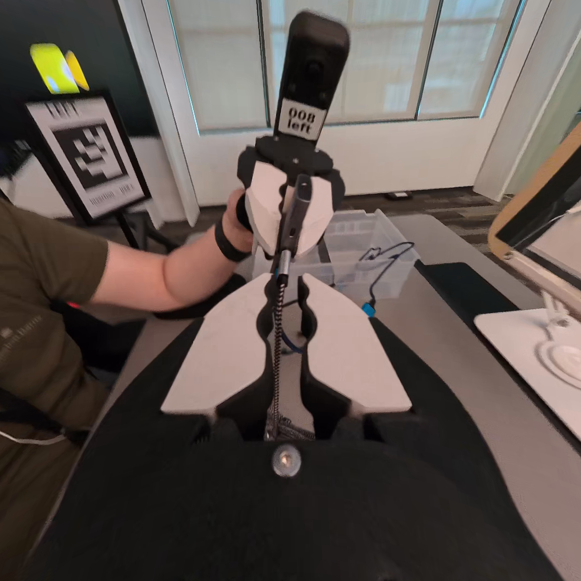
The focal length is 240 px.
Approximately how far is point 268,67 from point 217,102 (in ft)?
1.856

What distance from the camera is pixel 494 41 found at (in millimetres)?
2270

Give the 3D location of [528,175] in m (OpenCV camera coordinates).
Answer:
(2.618, -1.258, 2.678)

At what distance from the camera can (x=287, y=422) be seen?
30.4cm

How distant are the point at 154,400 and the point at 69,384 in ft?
1.396

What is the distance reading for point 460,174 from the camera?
291.9cm

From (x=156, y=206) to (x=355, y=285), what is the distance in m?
2.739

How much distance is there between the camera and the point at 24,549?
0.274 metres

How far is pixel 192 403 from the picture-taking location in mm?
65

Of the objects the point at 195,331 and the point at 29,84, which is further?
the point at 29,84

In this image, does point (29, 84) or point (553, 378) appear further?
point (29, 84)

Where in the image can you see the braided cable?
[277,339]

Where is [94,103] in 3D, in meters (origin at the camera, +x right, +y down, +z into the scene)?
(-0.535, -0.509, 0.665)

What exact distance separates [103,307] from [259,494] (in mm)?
2009

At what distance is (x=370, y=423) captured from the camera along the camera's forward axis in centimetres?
6.2

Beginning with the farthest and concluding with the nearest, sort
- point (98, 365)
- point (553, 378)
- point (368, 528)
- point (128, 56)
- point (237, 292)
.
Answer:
1. point (128, 56)
2. point (98, 365)
3. point (553, 378)
4. point (237, 292)
5. point (368, 528)

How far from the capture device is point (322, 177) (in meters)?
0.212

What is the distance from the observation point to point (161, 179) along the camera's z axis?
2408 millimetres
